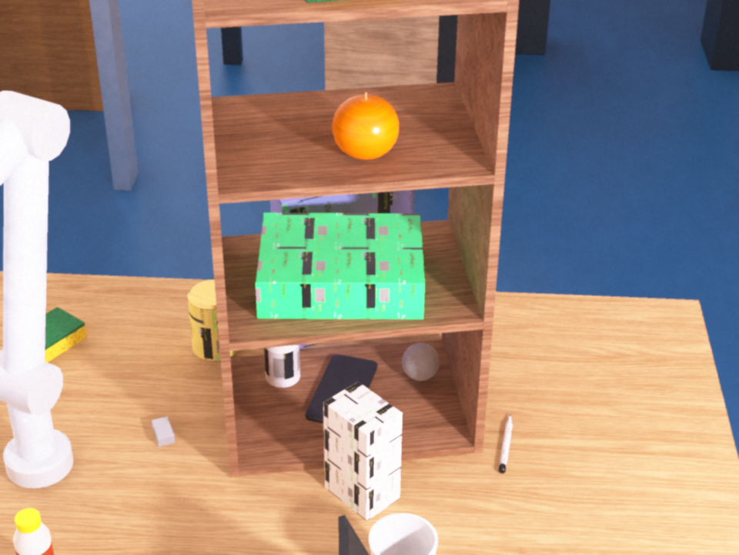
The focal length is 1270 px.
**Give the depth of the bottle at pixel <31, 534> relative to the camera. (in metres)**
1.56 meters

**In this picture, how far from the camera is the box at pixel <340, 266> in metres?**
1.68 meters

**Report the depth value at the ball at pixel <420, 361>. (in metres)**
1.90 meters

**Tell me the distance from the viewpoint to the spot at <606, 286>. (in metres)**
3.38 meters

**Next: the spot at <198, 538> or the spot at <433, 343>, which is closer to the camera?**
the spot at <198, 538>

